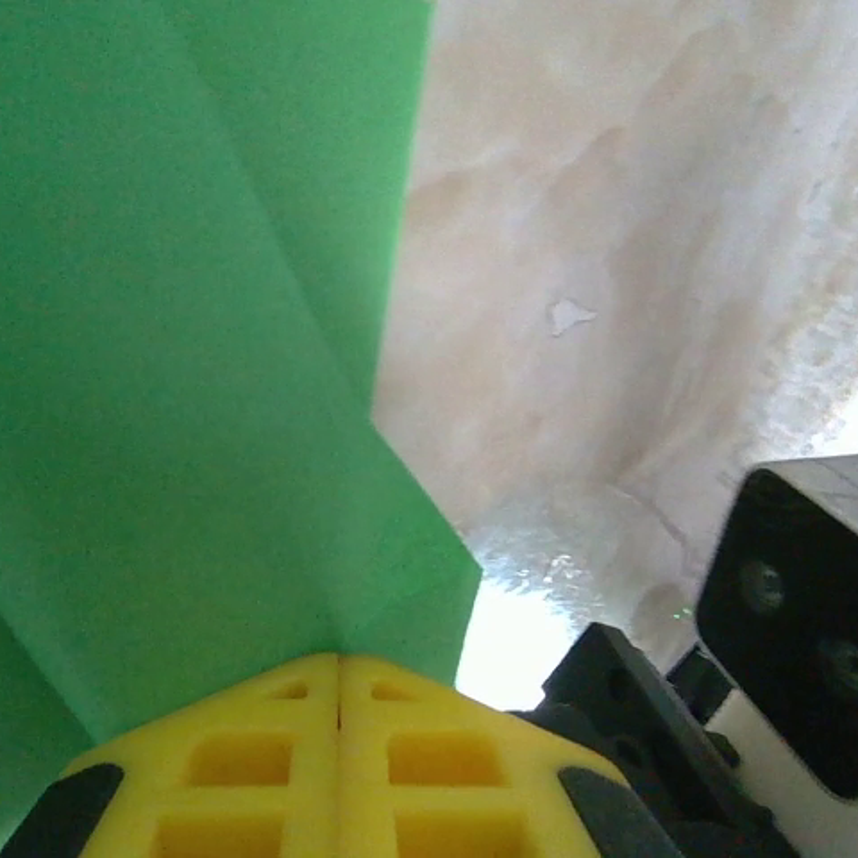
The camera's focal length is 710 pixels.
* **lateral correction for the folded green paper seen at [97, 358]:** Left.
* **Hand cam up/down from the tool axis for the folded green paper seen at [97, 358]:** Up.
